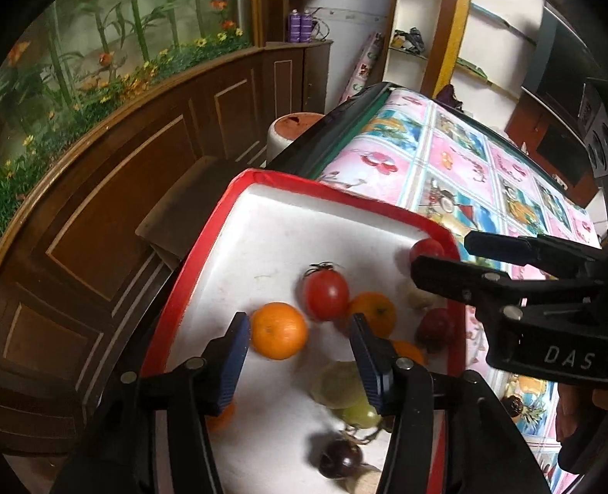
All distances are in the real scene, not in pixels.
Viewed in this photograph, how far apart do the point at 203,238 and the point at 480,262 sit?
0.276 metres

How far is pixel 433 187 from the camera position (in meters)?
0.266

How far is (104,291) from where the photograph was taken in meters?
0.641

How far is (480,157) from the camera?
0.345 meters

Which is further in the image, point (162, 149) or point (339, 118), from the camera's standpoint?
point (162, 149)

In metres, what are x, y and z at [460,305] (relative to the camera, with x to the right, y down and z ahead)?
(0.125, 0.045, 0.155)

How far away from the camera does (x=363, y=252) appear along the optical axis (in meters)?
0.199

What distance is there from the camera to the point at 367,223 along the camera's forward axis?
0.213 metres

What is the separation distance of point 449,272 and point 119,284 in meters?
1.010

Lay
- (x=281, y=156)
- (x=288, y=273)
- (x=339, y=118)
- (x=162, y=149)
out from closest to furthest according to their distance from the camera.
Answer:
(x=288, y=273) → (x=281, y=156) → (x=339, y=118) → (x=162, y=149)

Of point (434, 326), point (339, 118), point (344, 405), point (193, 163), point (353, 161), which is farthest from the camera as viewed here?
point (193, 163)

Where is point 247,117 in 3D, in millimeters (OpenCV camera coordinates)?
(-294, -689, 1108)

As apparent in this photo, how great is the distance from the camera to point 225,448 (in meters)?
0.107

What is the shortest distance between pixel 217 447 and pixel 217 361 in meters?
0.098

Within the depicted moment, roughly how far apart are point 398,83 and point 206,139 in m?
1.194

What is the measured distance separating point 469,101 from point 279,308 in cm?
168.6

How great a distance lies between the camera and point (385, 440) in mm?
116

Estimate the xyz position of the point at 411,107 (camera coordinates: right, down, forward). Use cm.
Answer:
(21.9, -28.8, 39.0)

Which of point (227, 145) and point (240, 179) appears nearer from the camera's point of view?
point (240, 179)

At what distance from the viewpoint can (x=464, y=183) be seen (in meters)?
0.285

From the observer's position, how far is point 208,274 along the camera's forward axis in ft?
0.568

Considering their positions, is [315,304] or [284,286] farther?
[284,286]

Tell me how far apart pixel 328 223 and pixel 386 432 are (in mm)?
178
